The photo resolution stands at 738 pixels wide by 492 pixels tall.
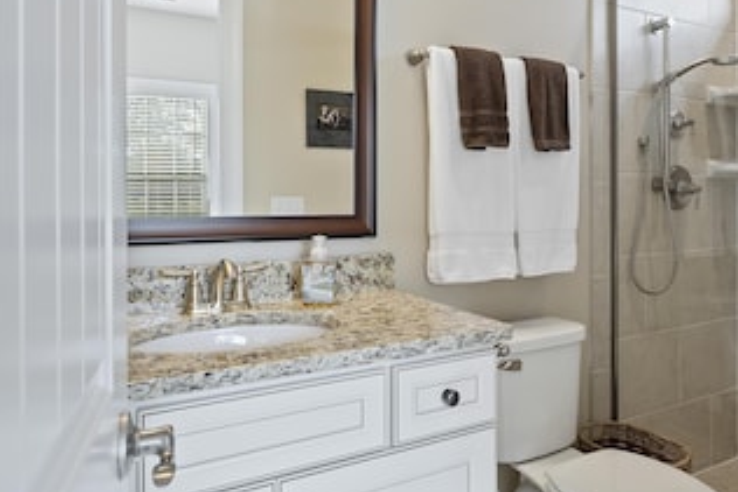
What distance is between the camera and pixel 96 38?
526 mm

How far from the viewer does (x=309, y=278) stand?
5.02 feet

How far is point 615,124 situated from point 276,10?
1237 mm

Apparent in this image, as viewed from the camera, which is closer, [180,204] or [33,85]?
[33,85]

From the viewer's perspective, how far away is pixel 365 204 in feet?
5.40

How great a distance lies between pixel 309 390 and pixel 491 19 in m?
1.29

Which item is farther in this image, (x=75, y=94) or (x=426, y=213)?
(x=426, y=213)

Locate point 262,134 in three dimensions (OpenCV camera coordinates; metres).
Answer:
(-0.26, -0.28, 1.55)

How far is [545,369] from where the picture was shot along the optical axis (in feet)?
5.43

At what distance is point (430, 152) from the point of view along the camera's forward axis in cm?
165

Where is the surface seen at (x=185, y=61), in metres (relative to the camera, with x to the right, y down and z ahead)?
(-0.42, -0.43, 1.46)

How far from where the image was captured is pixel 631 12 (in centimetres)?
198

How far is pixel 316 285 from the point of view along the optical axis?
1.53 meters

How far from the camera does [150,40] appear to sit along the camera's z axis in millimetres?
1422

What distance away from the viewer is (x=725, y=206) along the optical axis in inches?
77.2

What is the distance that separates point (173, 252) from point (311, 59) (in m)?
0.59

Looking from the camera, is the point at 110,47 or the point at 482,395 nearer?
the point at 110,47

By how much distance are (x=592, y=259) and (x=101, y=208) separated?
5.90 ft

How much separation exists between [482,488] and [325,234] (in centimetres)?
73

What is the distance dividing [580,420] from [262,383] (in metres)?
1.42

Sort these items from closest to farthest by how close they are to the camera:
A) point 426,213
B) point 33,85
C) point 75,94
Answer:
point 33,85
point 75,94
point 426,213

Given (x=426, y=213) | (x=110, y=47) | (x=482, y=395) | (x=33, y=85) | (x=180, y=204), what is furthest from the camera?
(x=426, y=213)

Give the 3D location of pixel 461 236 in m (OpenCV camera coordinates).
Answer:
(0.27, -0.03, 1.69)
